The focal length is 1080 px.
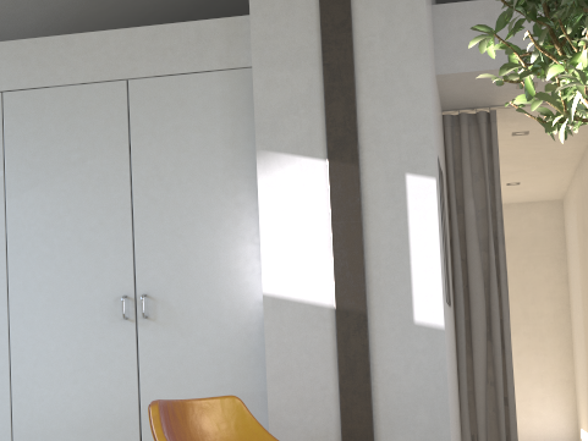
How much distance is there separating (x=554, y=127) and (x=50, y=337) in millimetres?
3150

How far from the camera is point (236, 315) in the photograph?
5024 mm

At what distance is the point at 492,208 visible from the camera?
6364 millimetres

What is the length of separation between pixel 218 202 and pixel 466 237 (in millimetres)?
1824

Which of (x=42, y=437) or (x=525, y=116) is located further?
(x=525, y=116)

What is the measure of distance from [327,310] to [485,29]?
2374mm

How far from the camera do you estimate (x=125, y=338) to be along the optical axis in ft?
16.8

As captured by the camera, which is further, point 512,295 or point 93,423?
point 512,295

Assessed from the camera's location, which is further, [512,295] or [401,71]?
[512,295]

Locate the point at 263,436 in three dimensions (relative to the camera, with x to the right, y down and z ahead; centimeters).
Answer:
(-13, 91, 454)

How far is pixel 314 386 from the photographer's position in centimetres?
477

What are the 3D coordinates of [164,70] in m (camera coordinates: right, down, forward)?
(-0.62, -0.71, 5.24)

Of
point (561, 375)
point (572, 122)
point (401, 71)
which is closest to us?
point (572, 122)

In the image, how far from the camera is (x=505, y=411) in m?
6.22

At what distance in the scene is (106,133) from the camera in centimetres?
525

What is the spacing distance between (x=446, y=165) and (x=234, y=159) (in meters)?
1.76

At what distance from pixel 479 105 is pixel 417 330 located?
209 cm

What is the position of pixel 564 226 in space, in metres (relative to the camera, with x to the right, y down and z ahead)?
(2.53, 0.06, 10.20)

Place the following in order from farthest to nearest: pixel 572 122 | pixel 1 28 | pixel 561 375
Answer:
pixel 561 375
pixel 1 28
pixel 572 122

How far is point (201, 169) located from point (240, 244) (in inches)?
16.1

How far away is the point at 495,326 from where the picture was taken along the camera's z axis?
20.4 feet

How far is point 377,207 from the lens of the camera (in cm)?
483

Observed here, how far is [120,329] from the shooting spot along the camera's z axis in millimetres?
5116
